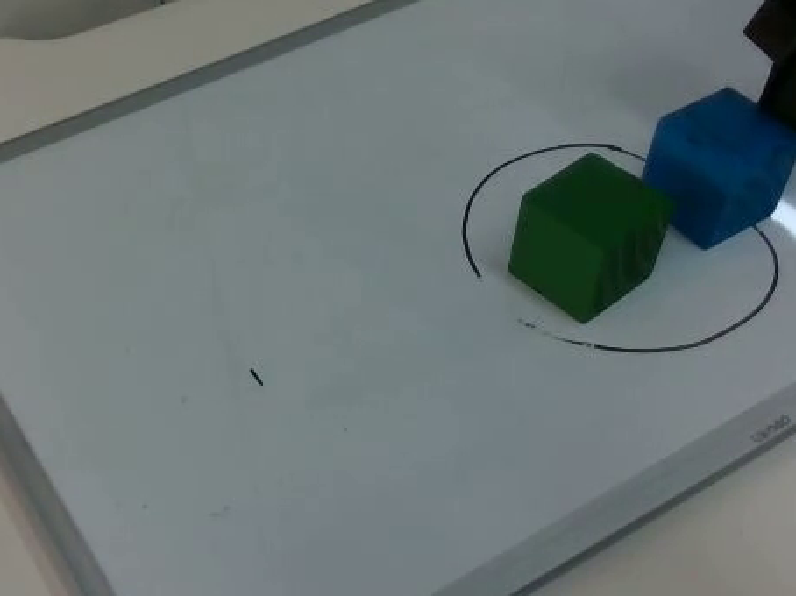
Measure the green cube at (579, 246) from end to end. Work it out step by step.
Physical size ≈ 6.6 cm
Edges: (547, 296), (627, 173)
Size in pixels = √((627 − 547)² + (296 − 173)²) = 147 px
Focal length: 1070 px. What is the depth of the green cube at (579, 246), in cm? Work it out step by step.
Depth = focal length × physical size ÷ size in pixels = 1070 × 6.6 ÷ 147 = 48.0 cm
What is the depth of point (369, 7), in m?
0.70
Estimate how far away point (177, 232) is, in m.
0.57
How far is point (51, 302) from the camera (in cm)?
54.5
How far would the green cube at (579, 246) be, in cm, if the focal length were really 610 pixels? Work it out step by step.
Depth = focal length × physical size ÷ size in pixels = 610 × 6.6 ÷ 147 = 27.4 cm
